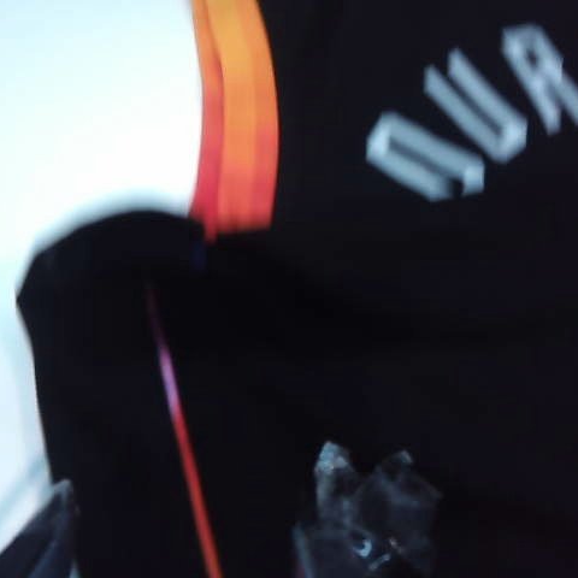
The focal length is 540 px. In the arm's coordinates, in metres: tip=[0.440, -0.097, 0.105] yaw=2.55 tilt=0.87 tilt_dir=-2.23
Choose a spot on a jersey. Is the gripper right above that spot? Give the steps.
Jersey: at (384, 314)
Going straight down, the gripper lands at: (185, 503)
Error right in the picture ≈ 0.059 m
Error up in the picture ≈ 0.056 m
Picture right, in the arm's axes = (cos(yaw), sin(yaw)) = (cos(2.55), sin(2.55)) = (-0.830, 0.558)
Picture up, in the arm's axes = (-sin(yaw), cos(yaw)) = (-0.558, -0.830)
Move = error right * picture right + error up * picture up = 0.059 * (-0.830, 0.558) + 0.056 * (-0.558, -0.830) = (-0.080, -0.014) m
Goal = tip + move = (0.440, -0.097) + (-0.080, -0.014) = (0.360, -0.111) m
Distance to move = sqrt((-0.080)^2 + (-0.014)^2) = 0.081 m
Lined up (within 0.02 m)? 0.081 >= 0.02, so no
